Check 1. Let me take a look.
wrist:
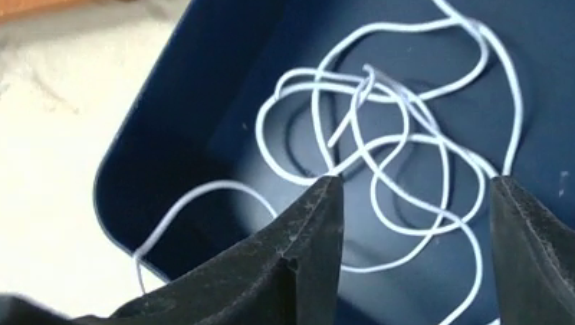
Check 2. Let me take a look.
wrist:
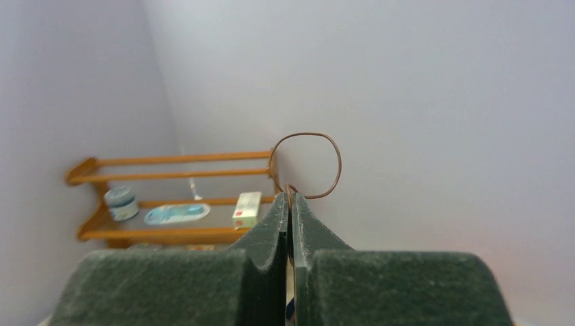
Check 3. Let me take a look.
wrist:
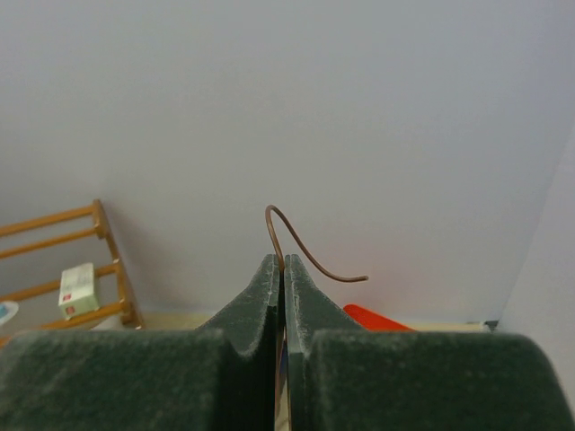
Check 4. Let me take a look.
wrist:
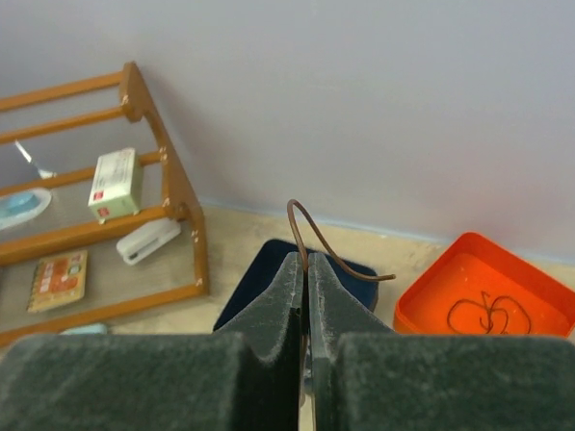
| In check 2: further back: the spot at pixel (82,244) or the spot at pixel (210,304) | the spot at pixel (82,244) |
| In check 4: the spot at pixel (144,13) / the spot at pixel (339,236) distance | 42.6 cm |
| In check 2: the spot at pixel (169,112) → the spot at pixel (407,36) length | 72.5 cm |
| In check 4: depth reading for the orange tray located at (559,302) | 55.6 cm |
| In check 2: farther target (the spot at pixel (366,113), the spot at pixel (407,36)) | the spot at pixel (366,113) |
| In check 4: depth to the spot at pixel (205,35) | 50.2 cm |
